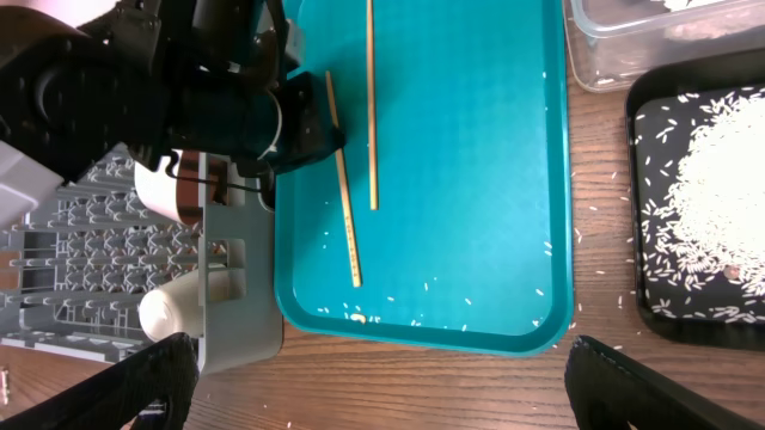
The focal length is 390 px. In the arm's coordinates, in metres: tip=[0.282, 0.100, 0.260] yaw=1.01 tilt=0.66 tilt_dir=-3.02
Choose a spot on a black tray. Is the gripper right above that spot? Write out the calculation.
Black tray: at (734, 71)
Where the gripper would land: (515, 273)
Gap right in the picture: about 0.148 m
Gap up in the picture: about 0.145 m
Picture right, in the arm's axes = (cos(yaw), sin(yaw)) = (cos(1.01), sin(1.01)) = (0.532, 0.847)
Picture up, in the arm's axes = (-sin(yaw), cos(yaw)) = (-0.847, 0.532)
Move = gap right * picture right + gap up * picture up = 0.148 * (0.532, 0.847) + 0.145 * (-0.847, 0.532) = (-0.044, 0.202) m
Goal = tip + move = (0.282, 0.100) + (-0.044, 0.202) = (0.238, 0.302) m
Length of the move = sqrt((-0.044)^2 + 0.202^2) = 0.207 m
Lined up (within 0.02 m)? 0.207 >= 0.02, so no
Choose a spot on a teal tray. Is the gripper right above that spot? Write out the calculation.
Teal tray: at (456, 258)
Where the gripper would land: (515, 273)
Gap right in the picture: about -0.052 m
Gap up in the picture: about 0.011 m
Picture right, in the arm's axes = (cos(yaw), sin(yaw)) = (cos(1.01), sin(1.01)) = (0.532, 0.847)
Picture up, in the arm's axes = (-sin(yaw), cos(yaw)) = (-0.847, 0.532)
Move = gap right * picture right + gap up * picture up = -0.052 * (0.532, 0.847) + 0.011 * (-0.847, 0.532) = (-0.037, -0.038) m
Goal = tip + move = (0.282, 0.100) + (-0.037, -0.038) = (0.245, 0.062) m
Length of the move = sqrt((-0.037)^2 + (-0.038)^2) = 0.053 m
Lined up (within 0.02 m)? 0.053 >= 0.02, so no
